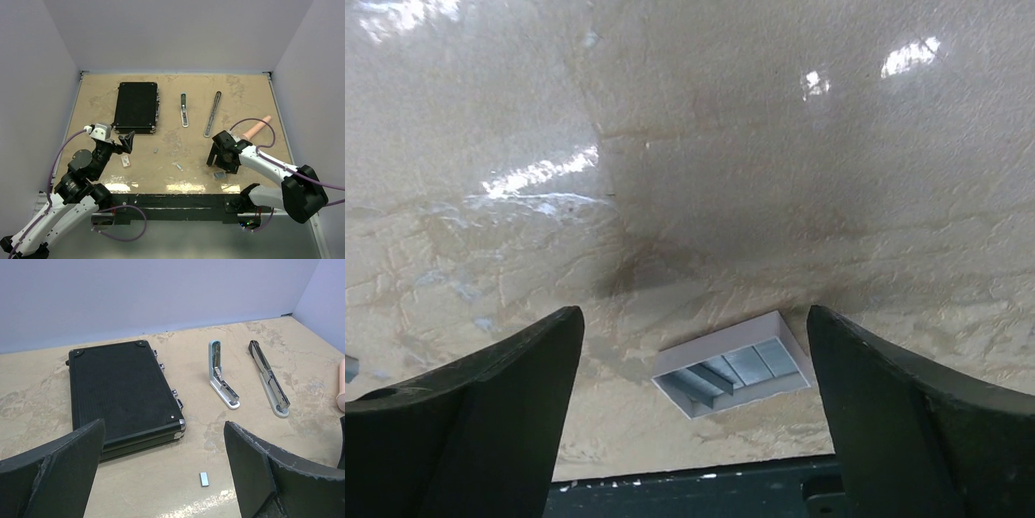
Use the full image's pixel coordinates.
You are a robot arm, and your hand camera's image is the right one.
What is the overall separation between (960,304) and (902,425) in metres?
0.084

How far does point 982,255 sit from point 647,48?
0.119 meters

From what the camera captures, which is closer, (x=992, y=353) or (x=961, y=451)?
(x=961, y=451)

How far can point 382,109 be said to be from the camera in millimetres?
123

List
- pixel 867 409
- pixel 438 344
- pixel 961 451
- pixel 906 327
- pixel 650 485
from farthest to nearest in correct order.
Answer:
pixel 650 485
pixel 438 344
pixel 906 327
pixel 867 409
pixel 961 451

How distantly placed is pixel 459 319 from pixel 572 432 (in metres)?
0.083

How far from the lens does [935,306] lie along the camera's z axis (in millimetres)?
148

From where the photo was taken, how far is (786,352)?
153mm

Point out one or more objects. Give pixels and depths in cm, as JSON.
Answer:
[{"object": "small white open box", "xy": [736, 364], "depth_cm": 16.4}]

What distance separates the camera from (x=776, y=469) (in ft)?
0.704

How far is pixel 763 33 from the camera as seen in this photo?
103 mm

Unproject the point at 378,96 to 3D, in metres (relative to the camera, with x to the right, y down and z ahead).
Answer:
(-0.093, -0.049, 0.121)

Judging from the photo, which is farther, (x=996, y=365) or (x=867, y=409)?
(x=996, y=365)

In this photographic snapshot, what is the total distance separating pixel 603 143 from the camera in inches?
4.86

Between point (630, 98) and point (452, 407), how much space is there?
8.5 centimetres

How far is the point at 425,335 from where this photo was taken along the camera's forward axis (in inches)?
7.13

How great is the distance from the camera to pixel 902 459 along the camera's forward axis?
0.082m

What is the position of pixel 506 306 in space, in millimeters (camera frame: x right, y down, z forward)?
(-76, 16, 167)
